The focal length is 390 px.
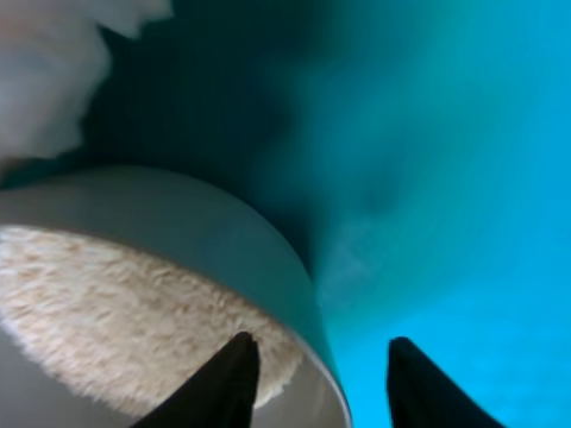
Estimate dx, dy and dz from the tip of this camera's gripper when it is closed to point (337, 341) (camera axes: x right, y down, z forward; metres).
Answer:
(0.010, 0.012, 0.043)

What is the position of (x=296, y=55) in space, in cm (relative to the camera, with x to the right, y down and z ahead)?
(0.3, -3.6, 8.7)

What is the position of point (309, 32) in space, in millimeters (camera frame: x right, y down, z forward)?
(5, -40, 85)

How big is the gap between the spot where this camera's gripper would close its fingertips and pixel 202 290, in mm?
34

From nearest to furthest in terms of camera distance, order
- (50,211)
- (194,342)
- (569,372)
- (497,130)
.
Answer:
(50,211)
(497,130)
(194,342)
(569,372)

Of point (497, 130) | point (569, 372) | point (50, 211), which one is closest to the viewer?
point (50, 211)

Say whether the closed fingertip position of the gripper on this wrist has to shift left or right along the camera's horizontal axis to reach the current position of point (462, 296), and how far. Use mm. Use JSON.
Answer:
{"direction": "right", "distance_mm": 49}

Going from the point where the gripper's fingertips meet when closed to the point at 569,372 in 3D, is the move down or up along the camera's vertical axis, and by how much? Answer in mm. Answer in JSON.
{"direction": "down", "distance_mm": 27}

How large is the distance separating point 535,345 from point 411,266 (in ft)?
0.20

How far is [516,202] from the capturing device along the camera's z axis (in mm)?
101

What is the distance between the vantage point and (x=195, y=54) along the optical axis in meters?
0.09

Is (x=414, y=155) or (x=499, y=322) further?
(x=499, y=322)

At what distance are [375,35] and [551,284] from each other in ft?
0.31

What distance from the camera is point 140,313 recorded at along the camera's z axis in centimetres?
10.8

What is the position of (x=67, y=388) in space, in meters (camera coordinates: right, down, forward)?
(-0.067, 0.054, 0.126)

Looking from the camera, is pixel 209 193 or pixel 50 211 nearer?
pixel 50 211

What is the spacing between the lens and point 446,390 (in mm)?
63

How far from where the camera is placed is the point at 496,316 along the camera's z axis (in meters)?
0.12

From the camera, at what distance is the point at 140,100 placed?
0.10 meters

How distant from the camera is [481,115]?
0.295 ft

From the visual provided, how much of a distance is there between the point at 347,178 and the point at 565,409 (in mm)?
145

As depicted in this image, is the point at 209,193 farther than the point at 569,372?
No

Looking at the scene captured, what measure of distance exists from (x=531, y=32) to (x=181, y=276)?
0.10 meters

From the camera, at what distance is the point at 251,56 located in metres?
0.09

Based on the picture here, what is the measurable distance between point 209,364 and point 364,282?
0.200 ft

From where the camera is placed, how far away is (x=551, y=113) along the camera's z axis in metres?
0.09

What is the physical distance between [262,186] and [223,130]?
18 mm
